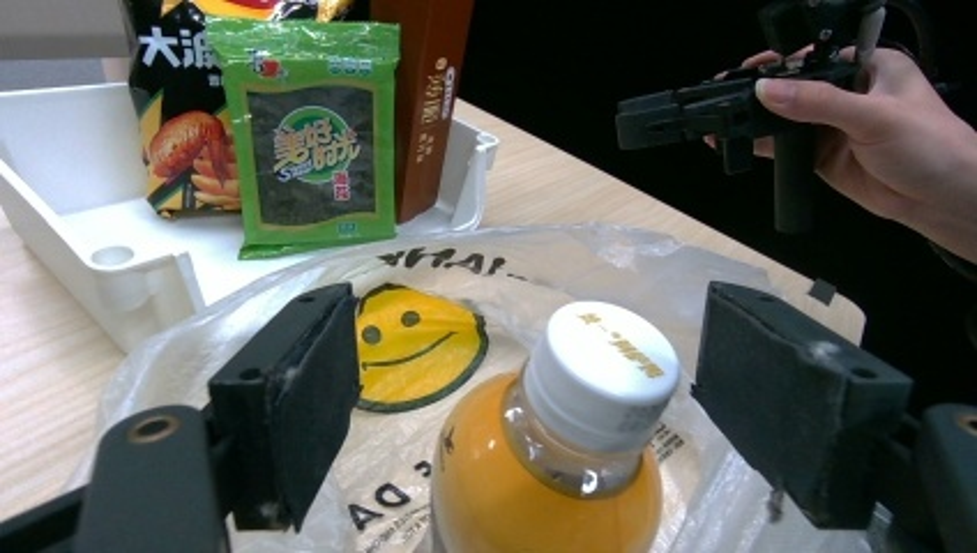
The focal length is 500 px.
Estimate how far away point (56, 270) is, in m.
0.279
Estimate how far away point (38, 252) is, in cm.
29.2
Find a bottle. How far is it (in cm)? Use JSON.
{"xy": [544, 478], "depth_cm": 11.0}
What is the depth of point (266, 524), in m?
0.070
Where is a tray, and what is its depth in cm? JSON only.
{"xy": [144, 268], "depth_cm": 21.4}
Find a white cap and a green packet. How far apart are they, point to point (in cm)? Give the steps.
White cap: at (602, 369), depth ≈ 9.9 cm
Green packet: at (307, 70), depth ≈ 31.4 cm
Difference in the image plane ≈ 20.2 cm
Depth difference = 31.4 - 9.9 = 21.5 cm
Total distance = √(difference in the image plane² + depth difference²) = √(20.2² + 21.5²) = 29.5 cm
